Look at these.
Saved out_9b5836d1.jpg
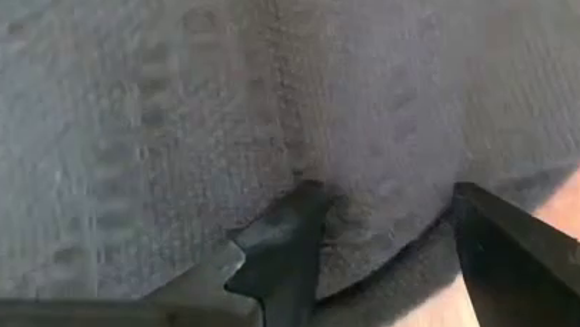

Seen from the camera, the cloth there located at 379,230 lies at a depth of 10 cm.
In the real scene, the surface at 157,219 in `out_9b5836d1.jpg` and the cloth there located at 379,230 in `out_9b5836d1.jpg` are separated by 5 cm, point to point.
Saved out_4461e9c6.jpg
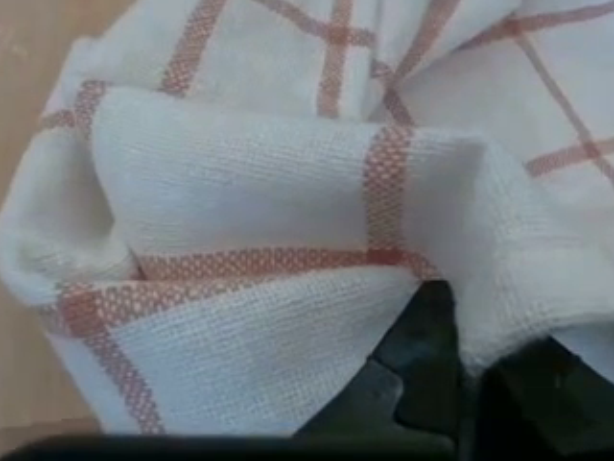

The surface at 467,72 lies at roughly 21 cm from the camera.
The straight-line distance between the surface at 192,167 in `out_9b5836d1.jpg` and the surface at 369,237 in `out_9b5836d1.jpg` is 4 cm.
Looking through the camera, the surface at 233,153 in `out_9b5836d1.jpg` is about 10 cm away.
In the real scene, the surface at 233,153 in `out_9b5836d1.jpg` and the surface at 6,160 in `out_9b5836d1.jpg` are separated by 4 cm, point to point.
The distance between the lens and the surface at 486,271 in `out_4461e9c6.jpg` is 10 cm.
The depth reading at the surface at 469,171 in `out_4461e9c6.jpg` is 12 cm.
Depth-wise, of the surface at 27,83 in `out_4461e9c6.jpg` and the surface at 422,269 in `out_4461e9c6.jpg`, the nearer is the surface at 422,269 in `out_4461e9c6.jpg`.
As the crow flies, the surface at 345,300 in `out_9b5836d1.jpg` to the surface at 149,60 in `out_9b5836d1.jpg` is 7 cm.
